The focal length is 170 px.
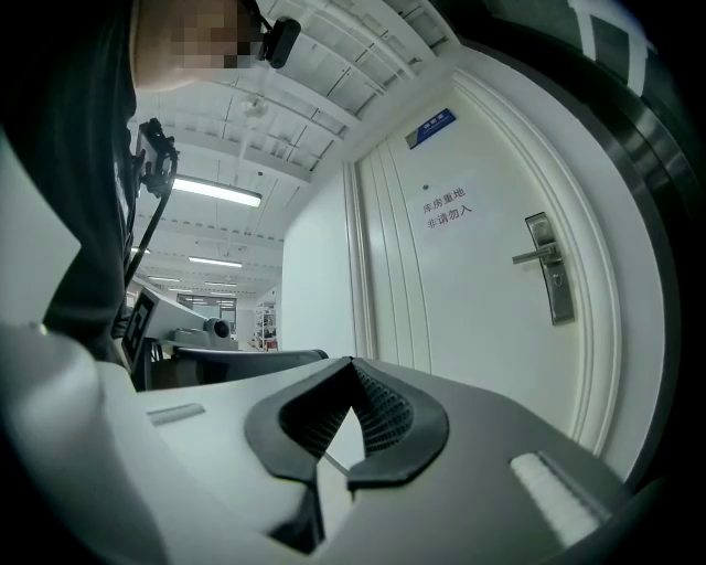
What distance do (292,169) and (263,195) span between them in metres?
0.657

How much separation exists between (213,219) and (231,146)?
1.550 metres

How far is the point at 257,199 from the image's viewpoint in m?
1.522

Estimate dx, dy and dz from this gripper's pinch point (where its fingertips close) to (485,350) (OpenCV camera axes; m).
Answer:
(0.438, 0.177, 0.322)

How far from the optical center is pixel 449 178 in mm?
573

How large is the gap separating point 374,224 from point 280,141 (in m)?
1.429

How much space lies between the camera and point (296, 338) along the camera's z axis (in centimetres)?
148.6

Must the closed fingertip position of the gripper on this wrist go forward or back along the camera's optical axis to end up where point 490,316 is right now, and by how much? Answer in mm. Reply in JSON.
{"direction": "forward", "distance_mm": 330}

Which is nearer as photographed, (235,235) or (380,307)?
(380,307)

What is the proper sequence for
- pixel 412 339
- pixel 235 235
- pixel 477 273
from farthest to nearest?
pixel 235 235 > pixel 412 339 > pixel 477 273

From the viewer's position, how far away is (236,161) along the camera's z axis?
126.4cm

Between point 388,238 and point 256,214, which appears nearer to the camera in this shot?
point 388,238

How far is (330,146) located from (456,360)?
1.996 meters

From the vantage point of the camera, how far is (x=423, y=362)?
596mm

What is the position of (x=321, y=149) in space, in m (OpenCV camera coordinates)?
(-0.325, -1.362, 1.470)

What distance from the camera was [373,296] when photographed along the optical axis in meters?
0.846

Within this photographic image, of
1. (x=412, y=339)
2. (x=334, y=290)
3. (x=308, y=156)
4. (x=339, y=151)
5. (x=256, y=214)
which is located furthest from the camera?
(x=256, y=214)

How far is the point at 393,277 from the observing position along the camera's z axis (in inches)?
30.01

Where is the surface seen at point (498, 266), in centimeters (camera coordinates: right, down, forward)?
(46.7, -4.1, 43.3)

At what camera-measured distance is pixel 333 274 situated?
1.092 metres

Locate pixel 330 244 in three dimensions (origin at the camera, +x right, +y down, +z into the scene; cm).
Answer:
(-15.8, -24.9, 116.3)

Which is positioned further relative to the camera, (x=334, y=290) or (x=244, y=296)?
(x=244, y=296)

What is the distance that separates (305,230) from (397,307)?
124.3 cm

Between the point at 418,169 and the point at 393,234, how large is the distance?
350mm

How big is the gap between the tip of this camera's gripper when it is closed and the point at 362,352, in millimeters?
765

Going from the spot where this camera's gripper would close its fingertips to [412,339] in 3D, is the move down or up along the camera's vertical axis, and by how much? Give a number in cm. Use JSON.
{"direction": "down", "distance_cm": 19.8}

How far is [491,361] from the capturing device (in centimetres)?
40.8
